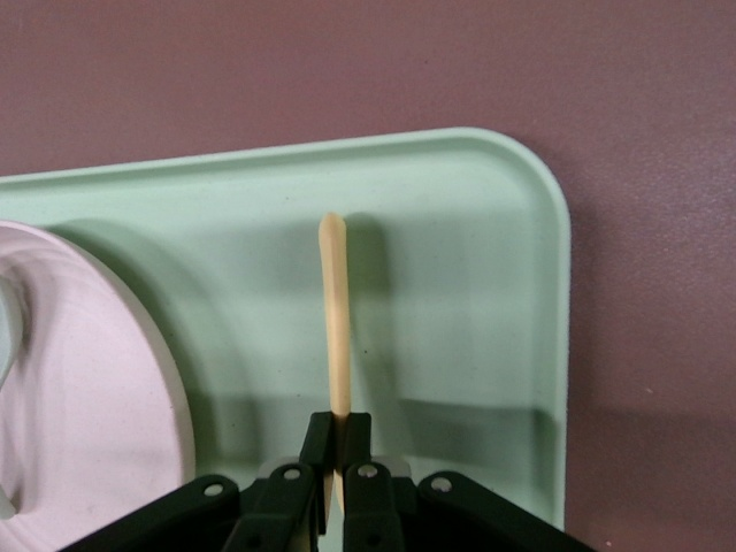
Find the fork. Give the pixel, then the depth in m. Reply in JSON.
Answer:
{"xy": [335, 316], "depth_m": 0.158}

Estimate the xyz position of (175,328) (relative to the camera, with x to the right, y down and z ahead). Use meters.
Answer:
(-0.089, 0.023, 0.201)

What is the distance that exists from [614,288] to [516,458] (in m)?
0.067

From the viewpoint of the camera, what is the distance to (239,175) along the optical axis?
0.181m

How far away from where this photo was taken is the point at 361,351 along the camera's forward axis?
17.0 cm

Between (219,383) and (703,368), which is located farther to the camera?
(219,383)

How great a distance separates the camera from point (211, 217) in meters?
0.188

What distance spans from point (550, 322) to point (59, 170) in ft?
0.775

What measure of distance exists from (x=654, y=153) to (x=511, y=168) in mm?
42

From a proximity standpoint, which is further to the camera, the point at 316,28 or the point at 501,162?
the point at 316,28

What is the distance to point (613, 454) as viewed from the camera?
0.146 metres

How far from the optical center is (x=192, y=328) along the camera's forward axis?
0.648 ft

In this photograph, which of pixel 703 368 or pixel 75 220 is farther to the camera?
pixel 75 220

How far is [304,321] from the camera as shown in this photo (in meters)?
0.178

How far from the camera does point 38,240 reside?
0.676 ft

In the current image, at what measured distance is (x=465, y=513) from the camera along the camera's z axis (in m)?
0.100

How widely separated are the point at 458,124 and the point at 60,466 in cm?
26.1

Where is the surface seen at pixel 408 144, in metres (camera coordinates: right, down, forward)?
(0.013, -0.045, 0.151)
